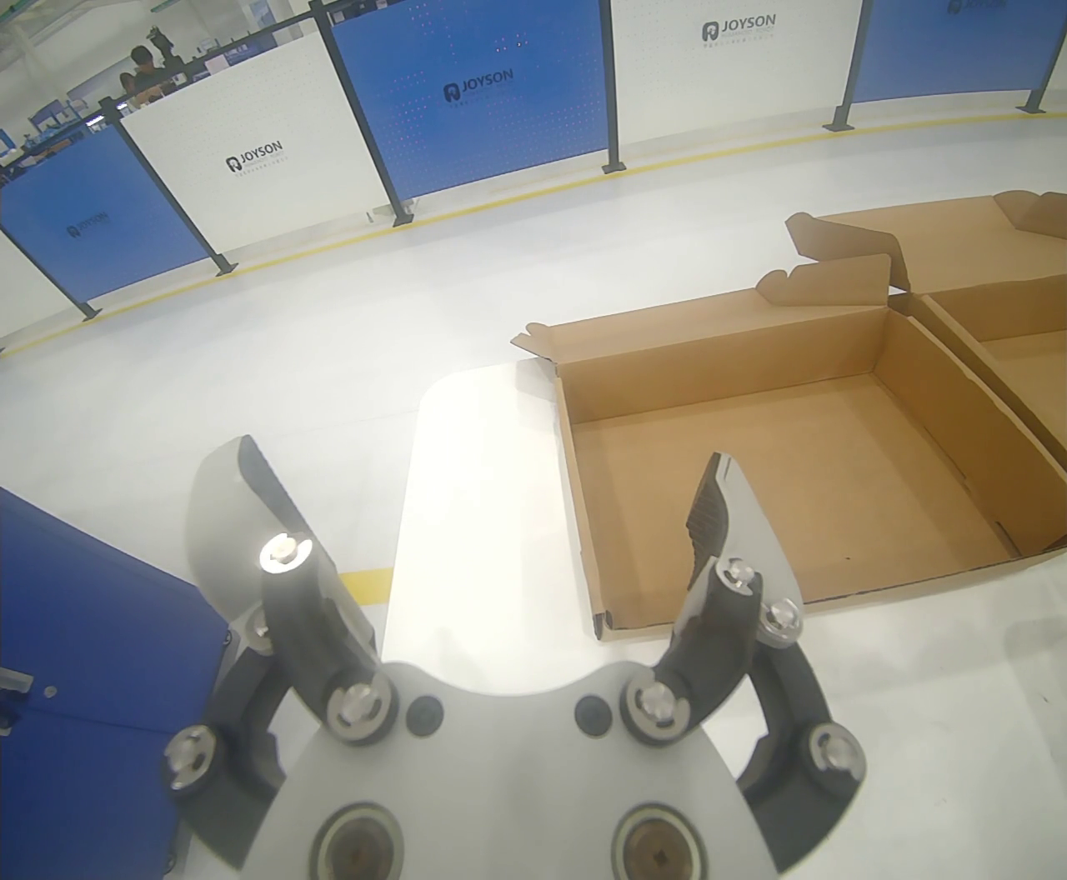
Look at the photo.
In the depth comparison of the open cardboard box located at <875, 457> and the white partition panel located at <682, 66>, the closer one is the open cardboard box.
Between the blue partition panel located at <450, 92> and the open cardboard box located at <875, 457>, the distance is 3.067m.
